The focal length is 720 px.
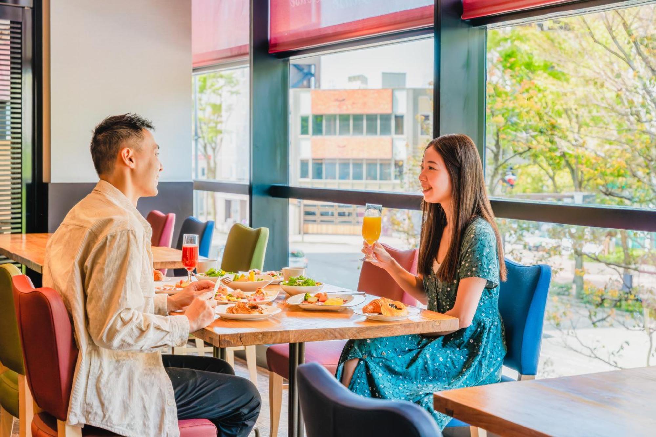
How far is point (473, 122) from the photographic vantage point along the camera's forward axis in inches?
143

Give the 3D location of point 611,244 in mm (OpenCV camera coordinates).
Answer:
(1216, 113, 3080)

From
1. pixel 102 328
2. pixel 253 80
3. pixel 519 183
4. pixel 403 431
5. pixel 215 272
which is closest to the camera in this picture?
pixel 403 431

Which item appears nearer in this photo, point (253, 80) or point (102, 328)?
point (102, 328)

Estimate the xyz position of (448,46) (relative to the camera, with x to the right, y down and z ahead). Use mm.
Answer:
(590, -843, 3520)

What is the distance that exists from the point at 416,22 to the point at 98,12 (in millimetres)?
2779

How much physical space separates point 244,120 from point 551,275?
335 centimetres

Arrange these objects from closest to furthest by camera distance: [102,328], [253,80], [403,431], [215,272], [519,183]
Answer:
1. [403,431]
2. [102,328]
3. [215,272]
4. [519,183]
5. [253,80]

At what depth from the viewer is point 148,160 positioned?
2.31m

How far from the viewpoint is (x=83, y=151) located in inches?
215

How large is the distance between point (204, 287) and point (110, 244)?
66cm

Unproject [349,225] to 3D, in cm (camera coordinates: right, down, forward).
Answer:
(14, 5, 470)

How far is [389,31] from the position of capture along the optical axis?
13.4 feet

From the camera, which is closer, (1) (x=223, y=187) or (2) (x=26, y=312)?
(2) (x=26, y=312)

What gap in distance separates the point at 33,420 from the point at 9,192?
3547 mm

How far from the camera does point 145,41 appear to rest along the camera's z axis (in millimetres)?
5734

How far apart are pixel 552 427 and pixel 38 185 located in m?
4.96

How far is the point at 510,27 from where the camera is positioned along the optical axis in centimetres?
348

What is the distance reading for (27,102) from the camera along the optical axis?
5418 mm

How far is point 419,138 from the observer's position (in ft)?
13.4

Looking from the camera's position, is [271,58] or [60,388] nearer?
[60,388]

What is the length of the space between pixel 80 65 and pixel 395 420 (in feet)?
16.4

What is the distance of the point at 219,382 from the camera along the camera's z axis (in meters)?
2.42
